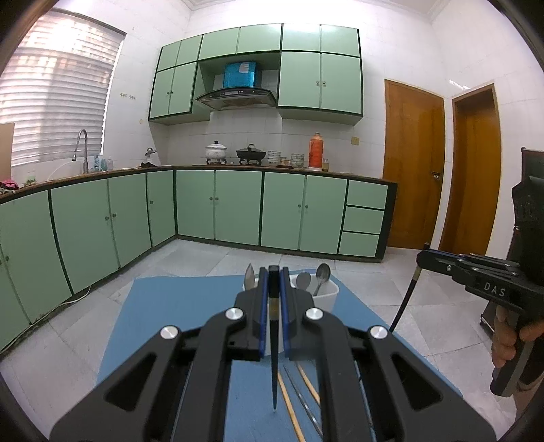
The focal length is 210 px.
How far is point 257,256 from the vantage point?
186.8 centimetres

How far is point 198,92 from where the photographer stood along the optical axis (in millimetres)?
1838

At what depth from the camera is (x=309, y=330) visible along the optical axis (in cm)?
7.2

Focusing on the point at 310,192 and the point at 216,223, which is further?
the point at 216,223

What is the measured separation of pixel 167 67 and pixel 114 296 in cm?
241.2

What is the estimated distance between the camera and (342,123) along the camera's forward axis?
197.1 cm

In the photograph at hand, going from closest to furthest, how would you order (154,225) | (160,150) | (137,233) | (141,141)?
1. (137,233)
2. (154,225)
3. (141,141)
4. (160,150)

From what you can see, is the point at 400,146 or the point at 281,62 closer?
the point at 281,62

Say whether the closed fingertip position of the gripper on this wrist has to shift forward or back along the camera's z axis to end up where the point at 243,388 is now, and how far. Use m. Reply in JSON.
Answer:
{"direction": "forward", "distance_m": 0.106}

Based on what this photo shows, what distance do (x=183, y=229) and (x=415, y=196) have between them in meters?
2.678

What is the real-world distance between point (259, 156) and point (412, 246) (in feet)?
7.047

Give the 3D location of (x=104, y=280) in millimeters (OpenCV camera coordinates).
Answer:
(-1260, 424, 1145)

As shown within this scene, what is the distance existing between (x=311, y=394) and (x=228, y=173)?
180.4cm

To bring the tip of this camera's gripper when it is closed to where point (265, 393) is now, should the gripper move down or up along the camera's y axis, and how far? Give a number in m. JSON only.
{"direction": "down", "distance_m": 0.211}

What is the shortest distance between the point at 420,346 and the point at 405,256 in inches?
56.09

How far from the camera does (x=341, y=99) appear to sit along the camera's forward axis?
1557 mm

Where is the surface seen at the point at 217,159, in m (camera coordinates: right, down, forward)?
(-0.578, -0.659, 2.032)

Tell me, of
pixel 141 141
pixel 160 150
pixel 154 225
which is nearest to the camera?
pixel 154 225

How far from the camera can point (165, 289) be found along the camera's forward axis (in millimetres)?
456

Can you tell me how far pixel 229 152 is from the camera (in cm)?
230.9

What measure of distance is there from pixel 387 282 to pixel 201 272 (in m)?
1.481

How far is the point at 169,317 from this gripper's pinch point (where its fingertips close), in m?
0.354

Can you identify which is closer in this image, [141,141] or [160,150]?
[141,141]

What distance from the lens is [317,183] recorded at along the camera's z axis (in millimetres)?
1707

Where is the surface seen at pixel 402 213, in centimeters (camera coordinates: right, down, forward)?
(153.7, -13.1, 215.4)

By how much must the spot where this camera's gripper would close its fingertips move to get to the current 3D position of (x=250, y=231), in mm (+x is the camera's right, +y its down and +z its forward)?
(-216, 34, 1812)

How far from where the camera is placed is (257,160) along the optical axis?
204.1cm
